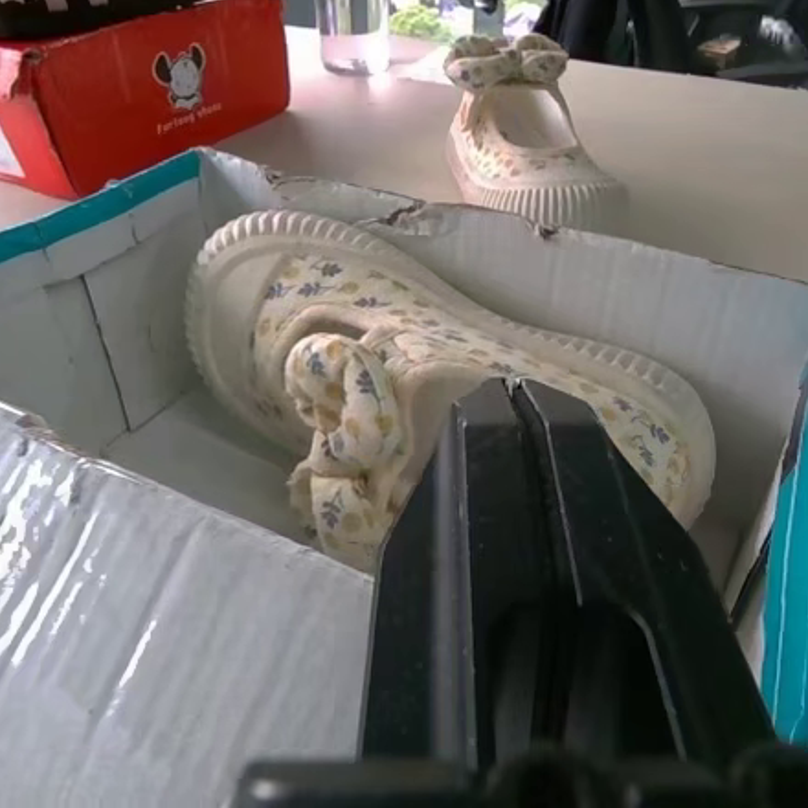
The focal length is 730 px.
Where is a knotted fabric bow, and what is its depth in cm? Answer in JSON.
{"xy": [478, 63], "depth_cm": 36.6}
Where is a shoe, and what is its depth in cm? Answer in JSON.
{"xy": [518, 160], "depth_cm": 36.5}
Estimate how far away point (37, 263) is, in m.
0.202
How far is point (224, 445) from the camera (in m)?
0.242
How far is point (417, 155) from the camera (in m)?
0.466
